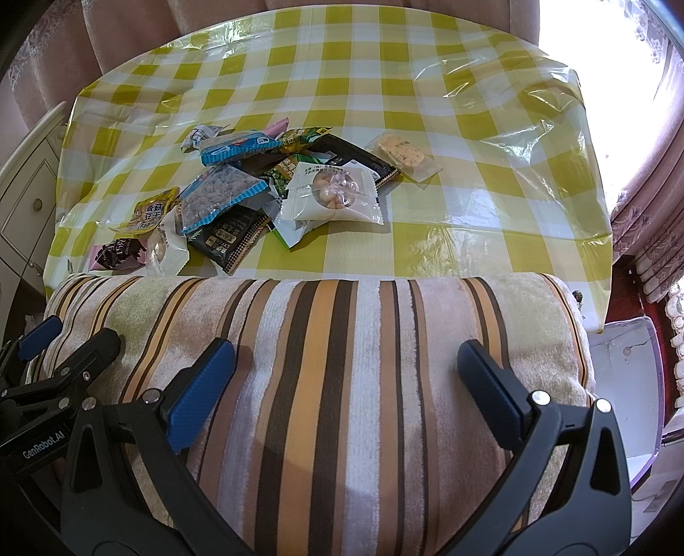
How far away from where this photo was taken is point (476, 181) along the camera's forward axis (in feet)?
0.868

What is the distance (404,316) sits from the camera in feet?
0.401

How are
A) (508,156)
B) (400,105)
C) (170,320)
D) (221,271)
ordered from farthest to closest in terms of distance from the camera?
(400,105) > (508,156) > (221,271) > (170,320)

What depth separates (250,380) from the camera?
4.04 inches

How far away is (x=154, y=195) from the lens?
0.894ft

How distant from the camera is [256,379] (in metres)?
0.103

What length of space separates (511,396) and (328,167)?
0.208 meters

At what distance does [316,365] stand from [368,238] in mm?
140

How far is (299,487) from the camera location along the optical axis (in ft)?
0.237

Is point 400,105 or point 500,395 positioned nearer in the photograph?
point 500,395

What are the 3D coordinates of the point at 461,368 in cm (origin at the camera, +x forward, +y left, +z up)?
(9.9, -5.0, -4.4)

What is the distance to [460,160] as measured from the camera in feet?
0.930

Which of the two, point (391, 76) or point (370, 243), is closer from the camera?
point (370, 243)

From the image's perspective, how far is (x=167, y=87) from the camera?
1.188 ft

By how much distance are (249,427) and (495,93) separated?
465mm

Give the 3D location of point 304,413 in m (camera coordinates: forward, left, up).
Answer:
(0.093, 0.016, -0.059)

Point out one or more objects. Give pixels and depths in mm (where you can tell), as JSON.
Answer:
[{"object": "yellow checked tablecloth", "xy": [448, 111], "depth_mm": 337}, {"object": "striped cushion", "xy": [342, 362], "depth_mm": 108}, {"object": "lone biscuit packet", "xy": [405, 157], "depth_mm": 263}, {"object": "blue-edged clear bag", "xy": [222, 197]}, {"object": "pale plastic bin", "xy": [628, 362]}, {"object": "white nut packet", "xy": [330, 199], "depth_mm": 210}]

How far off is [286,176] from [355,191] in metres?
0.075
